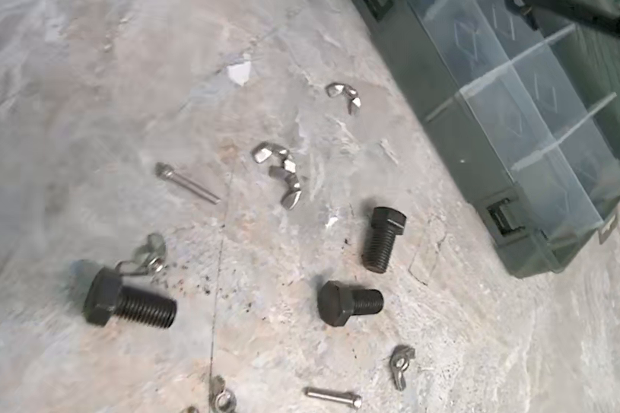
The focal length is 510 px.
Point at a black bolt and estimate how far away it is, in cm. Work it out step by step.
Position in the image: (135, 304)
Endpoints: (89, 289), (166, 328)
Span in pixels = √((166 − 89)² + (328 − 289)²) = 86 px
True span ≈ 4.1 cm
Distance = focal length × true span ÷ span in pixels = 510 × 4.1 ÷ 86 = 24.3 cm
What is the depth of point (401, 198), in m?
0.39
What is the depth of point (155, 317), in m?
0.26
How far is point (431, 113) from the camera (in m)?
0.41
